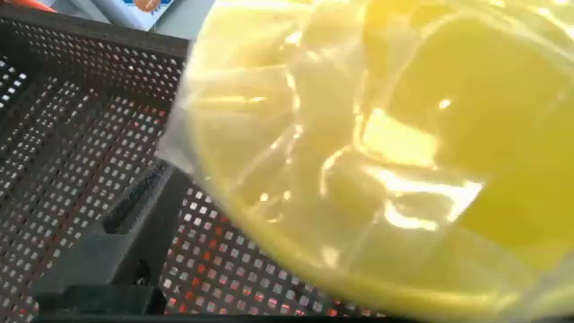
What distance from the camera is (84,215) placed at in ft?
0.945

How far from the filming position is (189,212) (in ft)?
0.898

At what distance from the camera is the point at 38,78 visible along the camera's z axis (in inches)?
14.13

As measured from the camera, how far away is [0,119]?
1.117 feet
